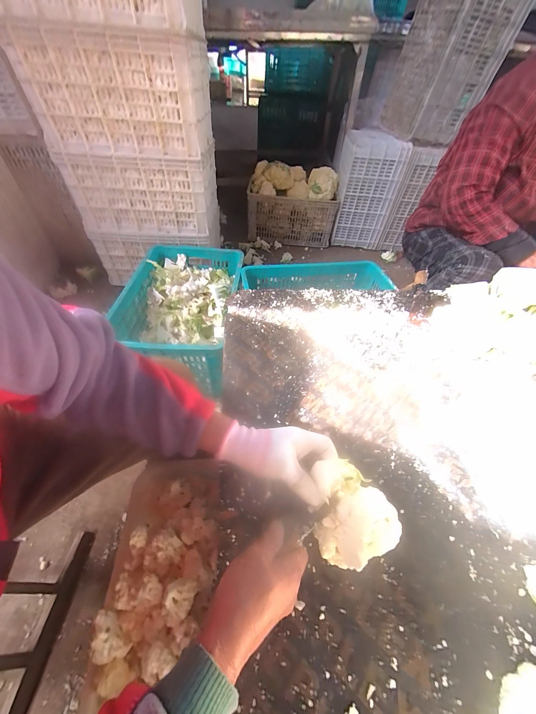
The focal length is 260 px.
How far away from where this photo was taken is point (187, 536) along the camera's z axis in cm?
39.6

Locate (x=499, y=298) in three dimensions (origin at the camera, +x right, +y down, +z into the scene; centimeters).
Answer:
(54.1, -13.8, 60.9)

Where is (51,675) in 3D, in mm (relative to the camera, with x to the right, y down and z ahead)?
(-408, 603, 491)

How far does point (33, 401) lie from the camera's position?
0.844ft

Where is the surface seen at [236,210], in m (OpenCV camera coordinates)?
(-0.215, -1.002, 1.776)

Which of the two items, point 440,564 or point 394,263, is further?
point 394,263

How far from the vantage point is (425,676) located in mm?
272

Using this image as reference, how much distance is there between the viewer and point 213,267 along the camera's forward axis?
3.506 feet

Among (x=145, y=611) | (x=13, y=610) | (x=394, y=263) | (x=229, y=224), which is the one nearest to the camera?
(x=145, y=611)

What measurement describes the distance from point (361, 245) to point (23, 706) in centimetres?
211.8

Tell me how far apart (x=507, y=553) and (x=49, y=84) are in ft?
4.913

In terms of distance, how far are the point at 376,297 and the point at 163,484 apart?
2.217 feet

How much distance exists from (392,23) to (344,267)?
1.302m

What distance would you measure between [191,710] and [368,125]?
2426 mm

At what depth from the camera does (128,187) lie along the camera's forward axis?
98.2 centimetres

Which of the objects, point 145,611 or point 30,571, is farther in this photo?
point 30,571

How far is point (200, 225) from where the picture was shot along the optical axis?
1084 mm

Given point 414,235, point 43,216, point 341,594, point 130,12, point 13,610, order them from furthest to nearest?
point 43,216 → point 414,235 → point 130,12 → point 13,610 → point 341,594

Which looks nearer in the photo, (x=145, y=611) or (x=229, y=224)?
(x=145, y=611)

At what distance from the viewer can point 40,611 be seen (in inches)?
21.46

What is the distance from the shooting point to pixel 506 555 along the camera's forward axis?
34.0 cm

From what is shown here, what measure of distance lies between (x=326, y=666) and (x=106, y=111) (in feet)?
4.455

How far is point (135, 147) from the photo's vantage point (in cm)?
88.9
